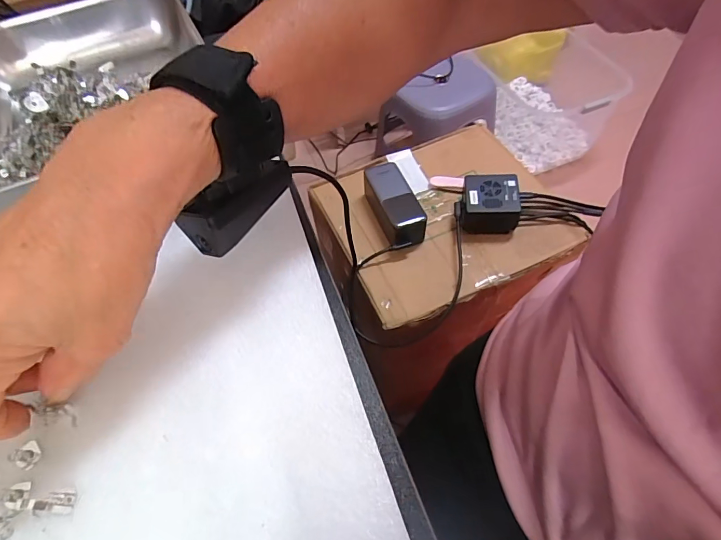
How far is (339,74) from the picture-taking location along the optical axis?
0.212m

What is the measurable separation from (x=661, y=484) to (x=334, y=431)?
192mm

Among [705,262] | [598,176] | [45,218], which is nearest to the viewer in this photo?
[45,218]

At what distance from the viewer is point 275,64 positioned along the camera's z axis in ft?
0.636

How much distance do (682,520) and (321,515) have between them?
0.202 m

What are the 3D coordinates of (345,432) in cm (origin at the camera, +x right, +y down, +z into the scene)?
(-0.7, 8.2, 19.9)

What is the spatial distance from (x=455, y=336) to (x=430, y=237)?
168mm

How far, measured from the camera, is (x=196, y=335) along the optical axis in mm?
237

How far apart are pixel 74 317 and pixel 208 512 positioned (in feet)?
0.345

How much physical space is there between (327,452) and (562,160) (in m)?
1.415

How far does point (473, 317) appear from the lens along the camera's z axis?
0.620 m

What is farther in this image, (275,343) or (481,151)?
(481,151)

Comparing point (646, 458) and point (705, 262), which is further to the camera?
point (646, 458)

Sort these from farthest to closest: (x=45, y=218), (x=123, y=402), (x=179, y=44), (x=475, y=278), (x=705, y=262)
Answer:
1. (x=475, y=278)
2. (x=179, y=44)
3. (x=123, y=402)
4. (x=705, y=262)
5. (x=45, y=218)

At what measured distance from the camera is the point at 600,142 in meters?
1.353

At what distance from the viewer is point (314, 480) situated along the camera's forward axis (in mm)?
190

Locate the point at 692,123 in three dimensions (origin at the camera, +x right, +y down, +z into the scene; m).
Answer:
(0.142, -0.062, 0.174)

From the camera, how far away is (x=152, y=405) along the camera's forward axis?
215 millimetres

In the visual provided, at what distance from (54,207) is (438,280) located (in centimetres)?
48.1

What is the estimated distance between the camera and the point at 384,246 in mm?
591

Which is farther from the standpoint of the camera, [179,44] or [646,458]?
[179,44]

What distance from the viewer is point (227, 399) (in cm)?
21.4

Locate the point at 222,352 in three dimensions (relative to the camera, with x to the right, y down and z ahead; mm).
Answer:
(-77, 47, 229)
